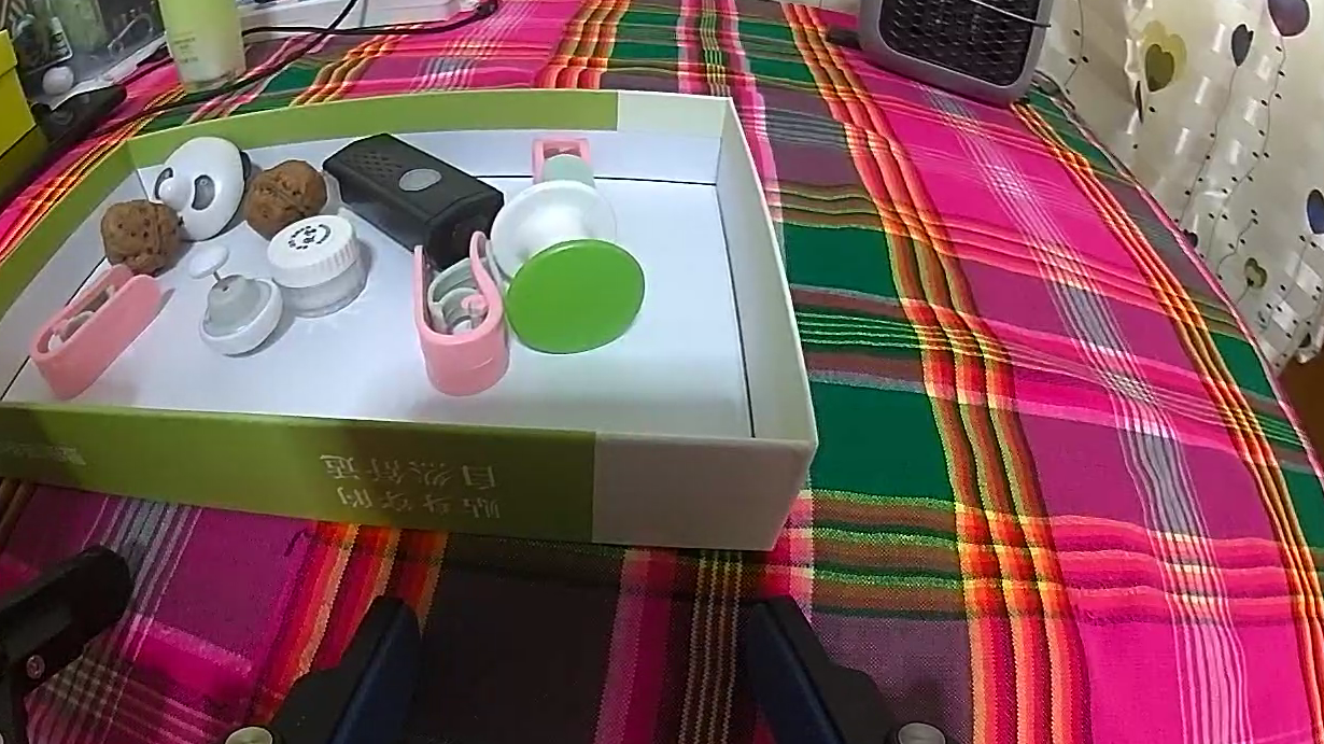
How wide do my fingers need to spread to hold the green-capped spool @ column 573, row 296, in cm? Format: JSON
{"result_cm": 3.3}
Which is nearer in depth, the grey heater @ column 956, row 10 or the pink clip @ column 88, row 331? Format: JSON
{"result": "pink clip"}
